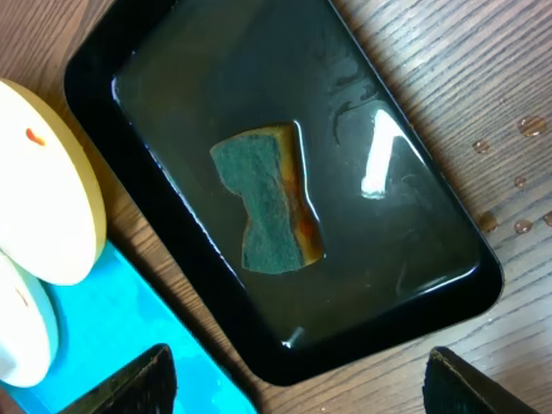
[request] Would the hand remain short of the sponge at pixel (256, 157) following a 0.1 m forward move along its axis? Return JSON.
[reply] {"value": true}
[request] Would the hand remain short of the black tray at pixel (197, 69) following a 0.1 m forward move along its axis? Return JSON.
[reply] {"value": true}
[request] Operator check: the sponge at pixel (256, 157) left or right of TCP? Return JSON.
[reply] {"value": "left"}
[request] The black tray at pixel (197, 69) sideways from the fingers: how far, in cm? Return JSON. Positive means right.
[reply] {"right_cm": -7.1}
